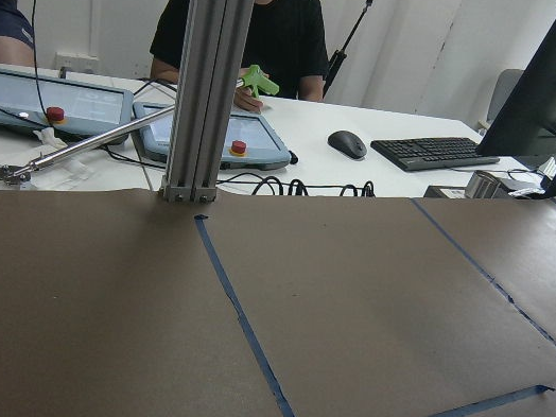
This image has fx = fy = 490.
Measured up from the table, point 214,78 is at 6.8 inches.
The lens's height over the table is 14.1 inches.
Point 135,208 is 0.0 inches above the table.
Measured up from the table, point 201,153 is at 3.1 inches.
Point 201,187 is 1.2 inches above the table.
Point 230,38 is 8.6 inches above the table.
